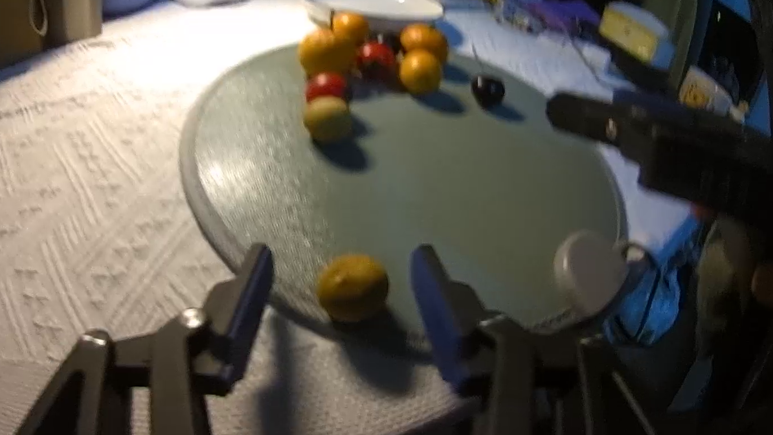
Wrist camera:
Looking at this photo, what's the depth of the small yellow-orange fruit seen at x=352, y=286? Looks like 11 centimeters.
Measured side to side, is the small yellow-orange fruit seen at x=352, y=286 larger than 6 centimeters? No
